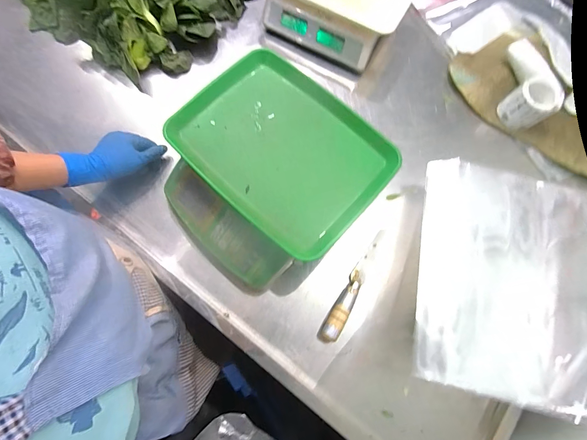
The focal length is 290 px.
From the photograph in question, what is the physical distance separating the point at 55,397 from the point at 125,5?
0.638 m

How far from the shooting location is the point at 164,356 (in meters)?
0.392

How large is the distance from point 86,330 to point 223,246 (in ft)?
0.751

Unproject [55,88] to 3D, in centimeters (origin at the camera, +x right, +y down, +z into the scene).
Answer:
(-44.8, -24.7, 55.1)

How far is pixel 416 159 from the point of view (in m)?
0.532

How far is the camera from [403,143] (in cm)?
54.1

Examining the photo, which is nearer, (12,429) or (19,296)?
(12,429)

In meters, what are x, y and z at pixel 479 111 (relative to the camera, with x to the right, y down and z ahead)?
(0.364, -0.213, 0.565)

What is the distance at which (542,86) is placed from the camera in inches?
20.08

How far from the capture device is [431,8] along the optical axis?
0.635 m

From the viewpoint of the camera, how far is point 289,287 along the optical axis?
19.71 inches

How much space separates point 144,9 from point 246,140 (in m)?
0.386

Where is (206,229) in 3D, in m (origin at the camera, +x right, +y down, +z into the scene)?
(-0.135, 0.015, 0.451)

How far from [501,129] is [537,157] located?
0.082 m

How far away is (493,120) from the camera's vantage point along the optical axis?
0.557 m

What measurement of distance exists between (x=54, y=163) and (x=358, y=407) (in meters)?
0.549

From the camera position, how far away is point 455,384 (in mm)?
343

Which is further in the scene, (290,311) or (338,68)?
(338,68)

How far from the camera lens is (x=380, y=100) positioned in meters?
0.575

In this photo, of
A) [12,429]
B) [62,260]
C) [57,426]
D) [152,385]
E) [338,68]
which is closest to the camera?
[12,429]

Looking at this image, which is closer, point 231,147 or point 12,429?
point 12,429

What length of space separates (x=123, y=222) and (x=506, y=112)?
0.711 m

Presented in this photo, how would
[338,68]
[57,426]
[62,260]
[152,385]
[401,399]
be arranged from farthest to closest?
[338,68] > [401,399] > [152,385] > [62,260] > [57,426]
